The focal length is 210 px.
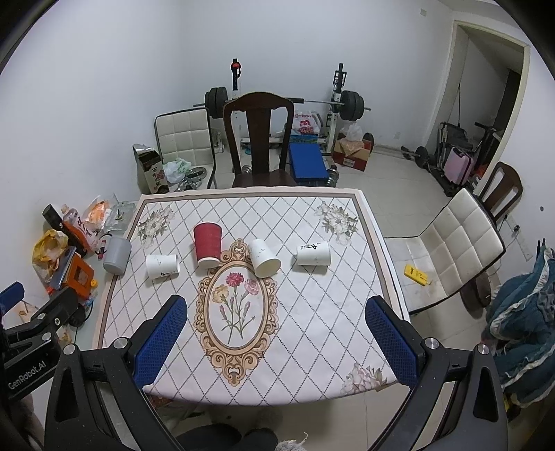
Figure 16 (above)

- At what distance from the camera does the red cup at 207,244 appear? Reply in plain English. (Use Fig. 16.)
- 57.1 cm or so.
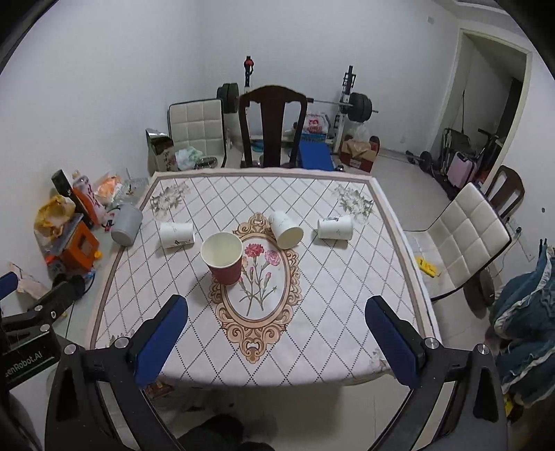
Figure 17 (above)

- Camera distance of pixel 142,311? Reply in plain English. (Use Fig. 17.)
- Pixel 142,311 sits about 43.2 cm away.
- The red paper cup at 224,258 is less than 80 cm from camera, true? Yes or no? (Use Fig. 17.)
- yes
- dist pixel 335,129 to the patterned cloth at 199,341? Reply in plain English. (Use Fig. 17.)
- That's roughly 245.0 cm.
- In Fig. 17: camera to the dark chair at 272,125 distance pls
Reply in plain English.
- 124.6 cm or so.
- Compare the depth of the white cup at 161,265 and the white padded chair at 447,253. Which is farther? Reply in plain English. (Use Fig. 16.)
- The white padded chair is the farther one.
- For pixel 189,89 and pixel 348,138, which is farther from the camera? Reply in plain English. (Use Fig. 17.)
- Pixel 348,138 is the more distant one.
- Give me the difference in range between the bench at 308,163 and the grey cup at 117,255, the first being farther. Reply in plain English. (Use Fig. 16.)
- By about 127.8 cm.
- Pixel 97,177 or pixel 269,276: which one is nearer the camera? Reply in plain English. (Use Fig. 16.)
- Pixel 269,276 is in front.
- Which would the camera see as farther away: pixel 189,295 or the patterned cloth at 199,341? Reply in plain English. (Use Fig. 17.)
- That would be pixel 189,295.
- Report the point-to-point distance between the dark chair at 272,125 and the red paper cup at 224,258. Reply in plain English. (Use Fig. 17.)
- That's roughly 110.8 cm.
